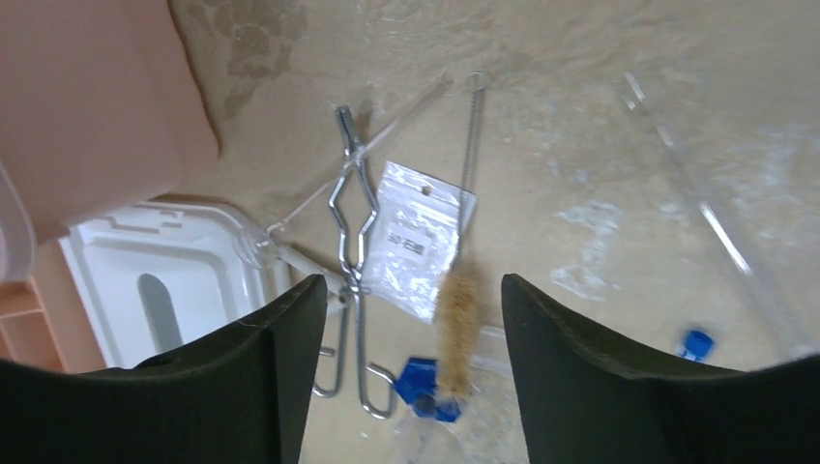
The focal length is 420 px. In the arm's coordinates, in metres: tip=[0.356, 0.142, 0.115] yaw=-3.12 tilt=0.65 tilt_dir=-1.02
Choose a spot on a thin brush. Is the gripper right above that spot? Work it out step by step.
Thin brush: pixel (456, 302)
Going straight down, the gripper lands at: (481, 206)
Offset right in the image ~ -0.010 m
Offset up in the image ~ -0.059 m
Image right, in the arm's axes = (cos(yaw), sin(yaw)) = (cos(-3.12), sin(-3.12)) = (-1.000, -0.022)
Image up, in the arm's axes = (-sin(yaw), cos(yaw)) = (0.022, -1.000)
Move = offset right * image right + offset up * image up = -0.010 * (-1.000, -0.022) + (-0.059) * (0.022, -1.000) = (0.009, 0.059) m
Goal = tip + move = (0.356, 0.142) + (0.009, 0.059) = (0.365, 0.201) m
Distance to move = sqrt(0.009**2 + 0.059**2) = 0.060 m
Lined up (within 0.02 m)? 0.060 >= 0.02, so no
